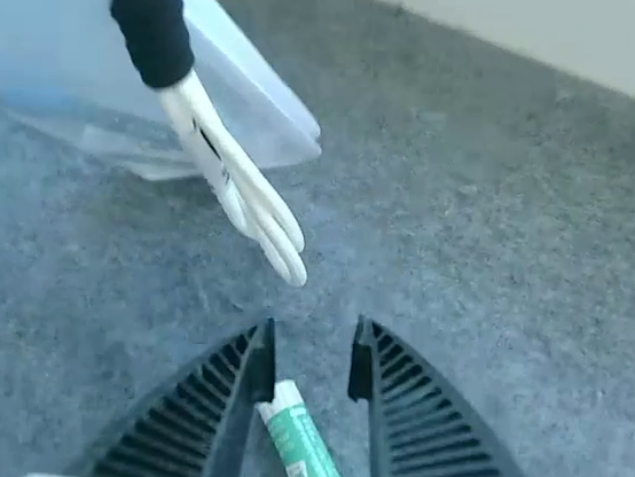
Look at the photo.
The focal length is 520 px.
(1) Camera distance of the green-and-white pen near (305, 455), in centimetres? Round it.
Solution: The camera is 22cm from the green-and-white pen near (305, 455).
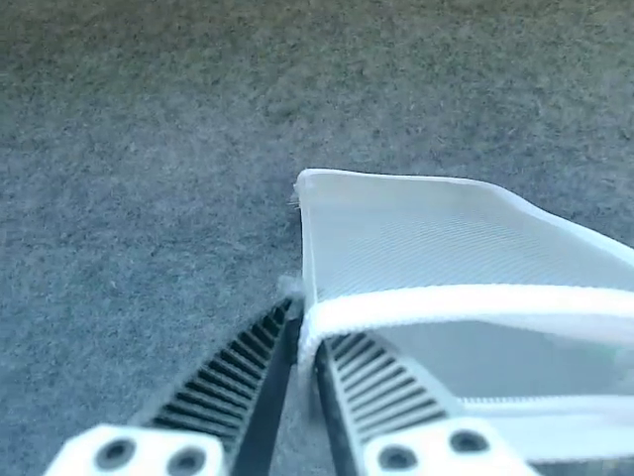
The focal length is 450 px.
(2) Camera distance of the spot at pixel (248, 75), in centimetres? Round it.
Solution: The camera is 39cm from the spot at pixel (248, 75).
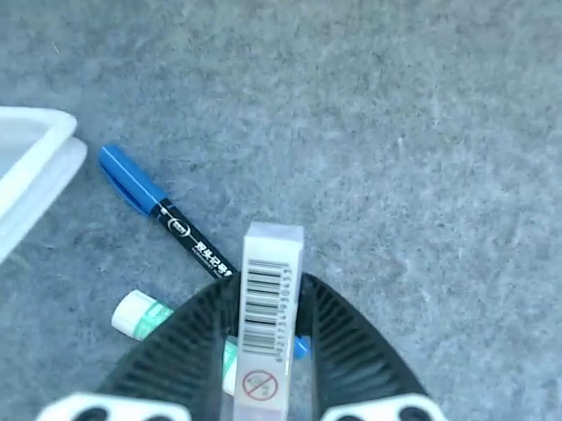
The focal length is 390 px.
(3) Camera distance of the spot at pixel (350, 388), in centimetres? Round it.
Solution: The camera is 8cm from the spot at pixel (350, 388).
